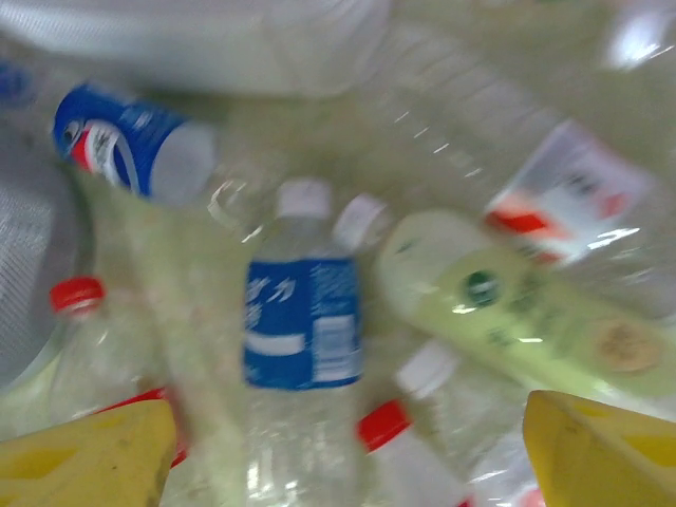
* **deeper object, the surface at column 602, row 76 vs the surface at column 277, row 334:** The surface at column 602, row 76
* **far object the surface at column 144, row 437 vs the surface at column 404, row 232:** The surface at column 404, row 232
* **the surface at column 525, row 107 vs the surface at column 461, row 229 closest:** The surface at column 461, row 229
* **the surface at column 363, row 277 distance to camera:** 26.6 cm
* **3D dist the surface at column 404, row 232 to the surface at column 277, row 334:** 8.5 cm
